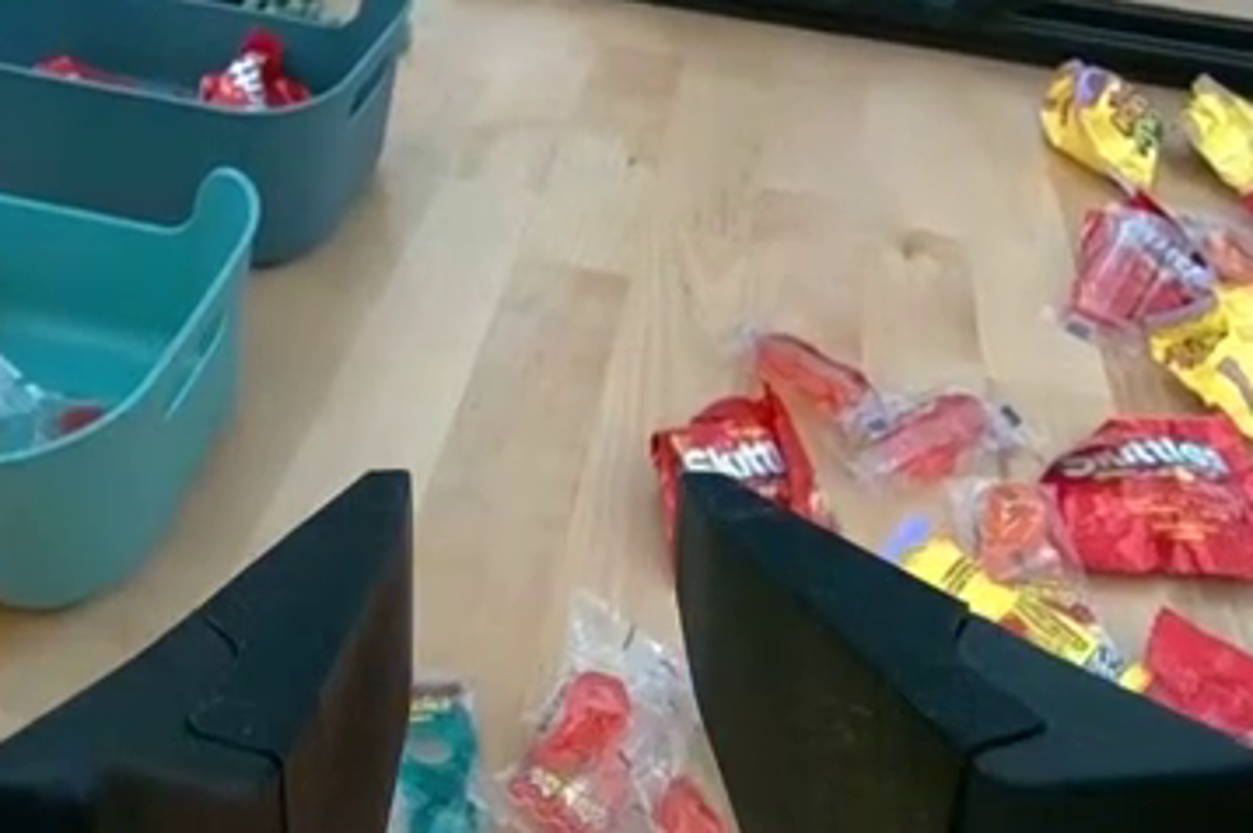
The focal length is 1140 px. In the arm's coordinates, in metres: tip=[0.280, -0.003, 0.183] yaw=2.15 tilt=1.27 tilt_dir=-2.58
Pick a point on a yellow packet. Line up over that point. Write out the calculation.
Yellow packet: pixel (1240, 355)
Spot straight below the gripper: below the picture
Offset right in the picture ≈ 0.290 m
Offset up in the picture ≈ 0.252 m
Picture right, in the arm's axes = (cos(yaw), sin(yaw)) = (cos(2.15), sin(2.15)) = (-0.547, 0.837)
Picture up, in the arm's axes = (-sin(yaw), cos(yaw)) = (-0.837, -0.547)
Move = offset right × picture right + offset up × picture up = 0.290 × (-0.547, 0.837) + 0.252 × (-0.837, -0.547) = (-0.370, 0.105) m
Target = tip + move = (0.280, -0.003) + (-0.370, 0.105) = (-0.090, 0.102) m
Length of the move = √((-0.370)² + 0.105²) = 0.385 m
Lined up before moving (within 0.02 m)? 0.385 ≥ 0.02, so no
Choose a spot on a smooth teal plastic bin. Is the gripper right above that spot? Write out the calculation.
Smooth teal plastic bin: pixel (106, 302)
Spot straight below the gripper: below the picture
Offset right in the picture ≈ -0.127 m
Offset up in the picture ≈ 0.252 m
Picture right, in the arm's axes = (cos(yaw), sin(yaw)) = (cos(2.15), sin(2.15)) = (-0.547, 0.837)
Picture up, in the arm's axes = (-sin(yaw), cos(yaw)) = (-0.837, -0.547)
Move = offset right × picture right + offset up × picture up = -0.127 × (-0.547, 0.837) + 0.252 × (-0.837, -0.547) = (-0.141, -0.244) m
Target = tip + move = (0.280, -0.003) + (-0.141, -0.244) = (0.139, -0.247) m
Length of the move = √((-0.141)² + (-0.244)²) = 0.282 m
Lined up (within 0.02 m)? 0.282 ≥ 0.02, so no
